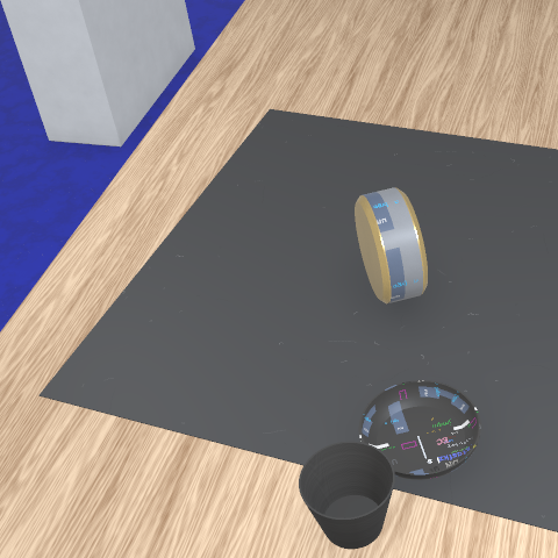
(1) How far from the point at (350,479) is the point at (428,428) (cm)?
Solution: 7.2
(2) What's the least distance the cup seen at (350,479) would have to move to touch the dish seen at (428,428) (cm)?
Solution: 1.2
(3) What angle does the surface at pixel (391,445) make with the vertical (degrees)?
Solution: 90
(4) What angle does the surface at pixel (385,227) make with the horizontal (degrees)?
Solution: 31
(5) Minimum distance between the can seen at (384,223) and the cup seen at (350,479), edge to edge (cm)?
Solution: 14.9
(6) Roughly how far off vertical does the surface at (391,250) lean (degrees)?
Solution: 35
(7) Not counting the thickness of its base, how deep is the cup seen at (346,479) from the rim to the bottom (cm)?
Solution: 4.1
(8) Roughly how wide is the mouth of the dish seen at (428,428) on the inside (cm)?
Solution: 7.9
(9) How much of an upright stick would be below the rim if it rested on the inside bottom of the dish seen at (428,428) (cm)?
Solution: 1.5
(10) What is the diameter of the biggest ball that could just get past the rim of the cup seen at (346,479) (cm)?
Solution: 5.6
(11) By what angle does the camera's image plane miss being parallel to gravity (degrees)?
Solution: 41
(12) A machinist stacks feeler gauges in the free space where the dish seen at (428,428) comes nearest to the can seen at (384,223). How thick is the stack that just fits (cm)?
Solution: 7.8
